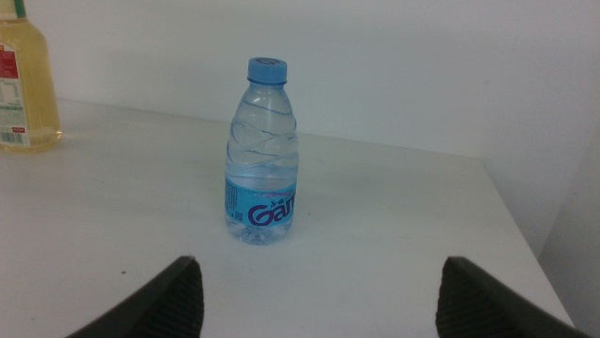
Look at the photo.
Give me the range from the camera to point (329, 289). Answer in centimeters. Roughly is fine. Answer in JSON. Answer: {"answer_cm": 38}
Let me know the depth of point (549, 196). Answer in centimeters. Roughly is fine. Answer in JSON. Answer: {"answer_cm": 68}
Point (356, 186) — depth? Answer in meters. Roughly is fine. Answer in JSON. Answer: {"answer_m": 0.54}
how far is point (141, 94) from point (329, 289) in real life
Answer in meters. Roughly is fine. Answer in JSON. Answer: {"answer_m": 0.46}
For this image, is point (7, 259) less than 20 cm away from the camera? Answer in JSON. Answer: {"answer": false}
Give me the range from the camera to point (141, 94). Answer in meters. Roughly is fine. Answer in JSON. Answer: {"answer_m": 0.67}
